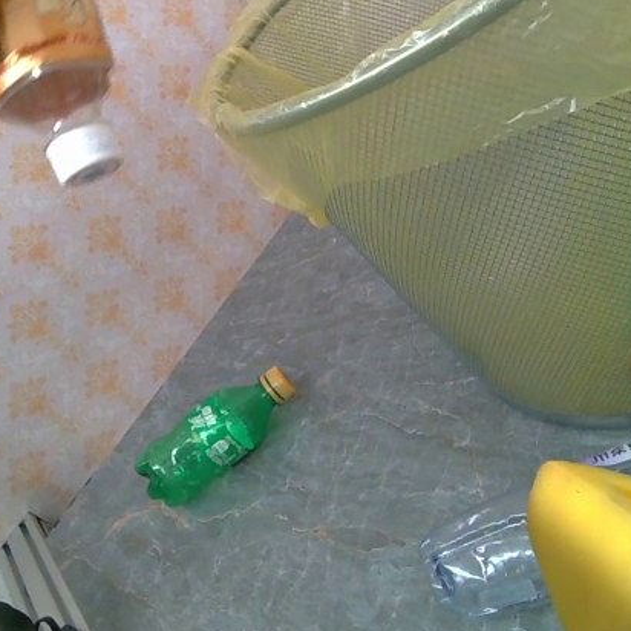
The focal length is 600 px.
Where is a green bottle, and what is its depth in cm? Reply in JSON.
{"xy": [210, 441], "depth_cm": 52.3}
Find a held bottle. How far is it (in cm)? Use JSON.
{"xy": [48, 48], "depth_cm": 24.2}
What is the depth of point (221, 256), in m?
0.851
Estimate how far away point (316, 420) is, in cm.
52.2
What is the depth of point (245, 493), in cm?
52.0
